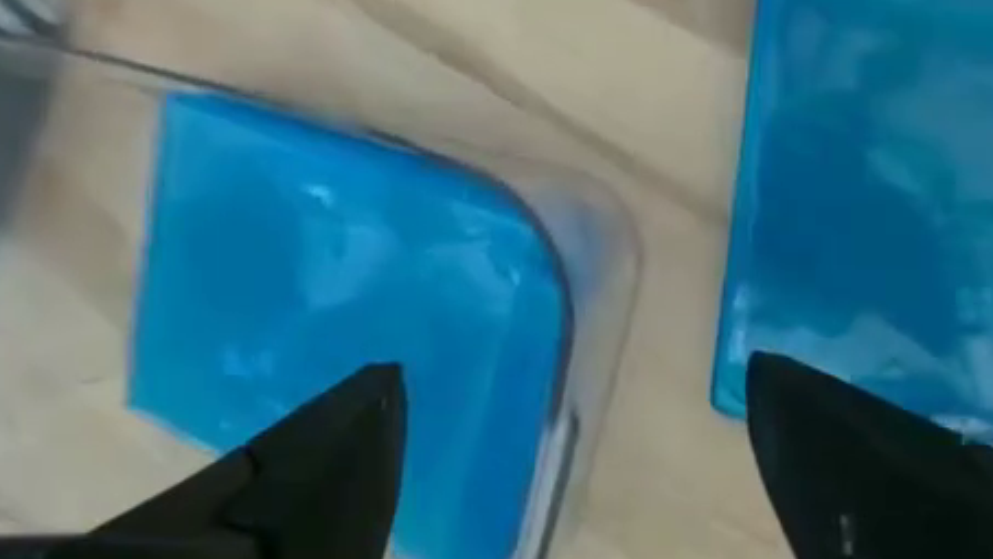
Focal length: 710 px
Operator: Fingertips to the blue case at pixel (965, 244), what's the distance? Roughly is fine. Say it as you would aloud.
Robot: Five inches
